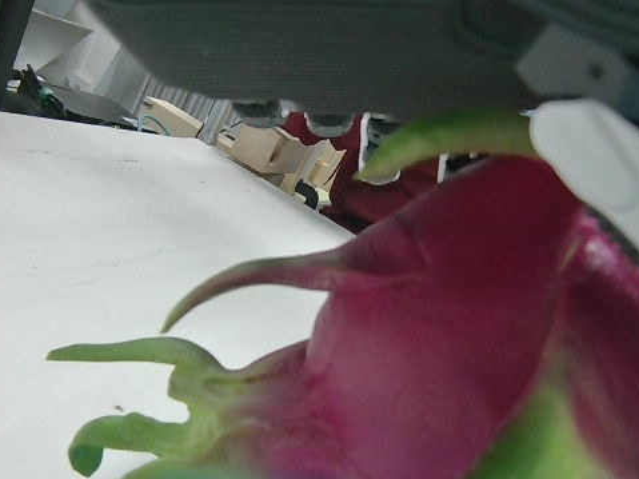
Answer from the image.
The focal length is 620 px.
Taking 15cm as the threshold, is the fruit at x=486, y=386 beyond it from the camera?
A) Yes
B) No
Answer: B) No
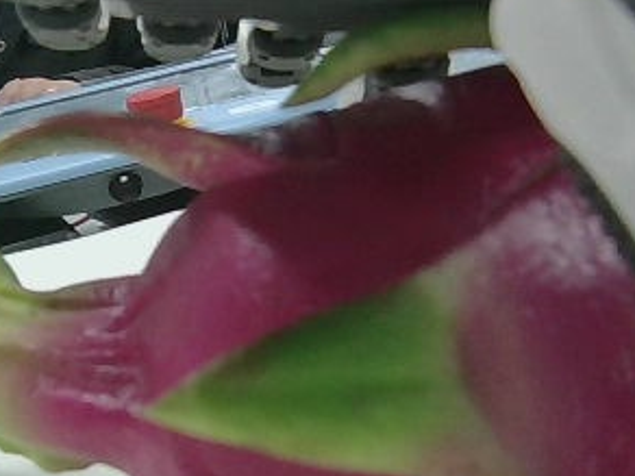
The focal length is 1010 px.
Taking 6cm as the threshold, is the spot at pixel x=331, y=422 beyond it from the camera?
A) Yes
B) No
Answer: A) Yes
